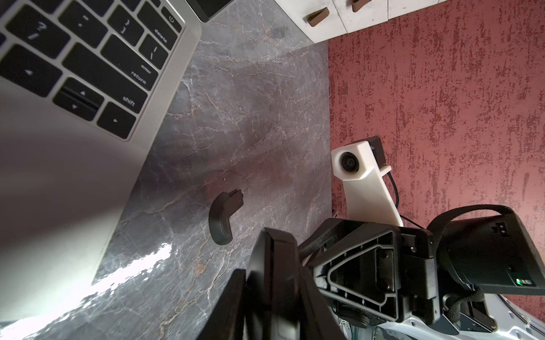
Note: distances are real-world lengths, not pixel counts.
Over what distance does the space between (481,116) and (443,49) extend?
187 mm

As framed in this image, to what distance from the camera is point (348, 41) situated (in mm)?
597

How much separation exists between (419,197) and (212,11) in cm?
67.1

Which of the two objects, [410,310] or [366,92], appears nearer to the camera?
[410,310]

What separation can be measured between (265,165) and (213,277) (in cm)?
15.0

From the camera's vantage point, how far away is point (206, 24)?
0.628 ft

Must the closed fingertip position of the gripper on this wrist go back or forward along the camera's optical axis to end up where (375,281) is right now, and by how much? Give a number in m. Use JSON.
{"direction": "forward", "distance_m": 0.056}

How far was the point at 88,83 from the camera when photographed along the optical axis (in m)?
0.110

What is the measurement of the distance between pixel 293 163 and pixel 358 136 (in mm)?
360

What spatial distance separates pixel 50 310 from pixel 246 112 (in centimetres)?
21.9

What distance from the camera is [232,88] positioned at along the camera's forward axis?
0.734ft

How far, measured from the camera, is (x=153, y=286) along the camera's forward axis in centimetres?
15.1

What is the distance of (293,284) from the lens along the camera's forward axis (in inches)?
2.77

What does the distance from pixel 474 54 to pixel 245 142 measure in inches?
24.40

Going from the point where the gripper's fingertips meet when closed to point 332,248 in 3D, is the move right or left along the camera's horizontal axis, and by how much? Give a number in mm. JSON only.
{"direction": "right", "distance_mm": 47}

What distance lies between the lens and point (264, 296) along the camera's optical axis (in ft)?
0.219

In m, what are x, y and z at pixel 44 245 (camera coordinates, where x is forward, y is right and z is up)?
(0.096, -0.114, -0.037)

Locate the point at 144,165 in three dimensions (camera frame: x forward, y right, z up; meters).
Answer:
(0.144, -0.095, 0.002)

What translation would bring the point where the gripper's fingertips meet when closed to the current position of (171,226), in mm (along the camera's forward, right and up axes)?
(67, -84, 5)

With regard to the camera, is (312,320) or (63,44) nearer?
(312,320)

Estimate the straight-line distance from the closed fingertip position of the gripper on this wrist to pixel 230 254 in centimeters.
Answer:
14.5

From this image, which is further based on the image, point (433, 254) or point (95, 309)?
point (433, 254)

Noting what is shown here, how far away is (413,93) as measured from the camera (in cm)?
53.7

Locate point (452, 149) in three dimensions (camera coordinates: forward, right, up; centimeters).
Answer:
(51.4, 49.2, 4.8)

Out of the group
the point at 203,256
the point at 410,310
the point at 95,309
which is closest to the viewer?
the point at 95,309

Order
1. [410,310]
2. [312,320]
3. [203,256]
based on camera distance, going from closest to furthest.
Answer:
[312,320], [410,310], [203,256]

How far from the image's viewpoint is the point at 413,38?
0.519 metres
